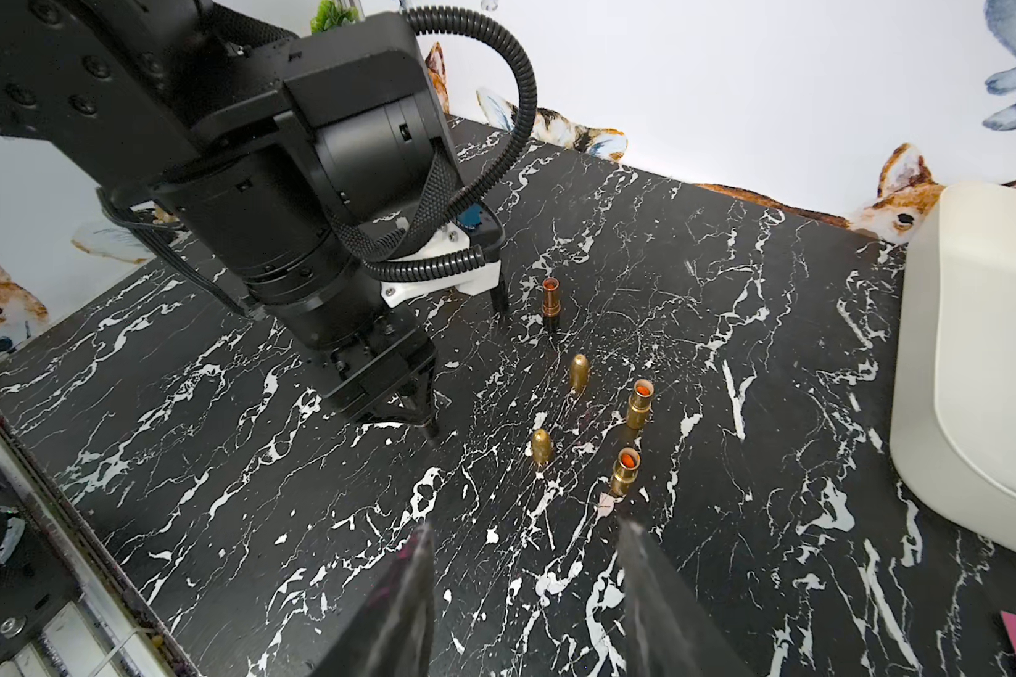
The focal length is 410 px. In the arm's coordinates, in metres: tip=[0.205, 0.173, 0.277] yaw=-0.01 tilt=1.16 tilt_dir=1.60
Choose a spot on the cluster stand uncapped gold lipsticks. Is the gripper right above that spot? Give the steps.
Cluster stand uncapped gold lipsticks: at (552, 299)
Where the gripper would land: (559, 641)
Error right in the image ≈ 0.002 m
Error up in the image ≈ 0.262 m
Image right, in the arm's axes = (cos(yaw), sin(yaw)) = (cos(-0.01), sin(-0.01)) = (1.000, -0.010)
Image up, in the arm's axes = (-sin(yaw), cos(yaw)) = (0.010, 1.000)
Move = error right × image right + error up × image up = 0.002 × (1.000, -0.010) + 0.262 × (0.010, 1.000) = (0.005, 0.262) m
New position = tip + move = (0.205, 0.173) + (0.005, 0.262) = (0.210, 0.435) m
Length of the move = √(0.005² + 0.262²) = 0.262 m
Lined up (within 0.02 m)? 0.262 ≥ 0.02, so no
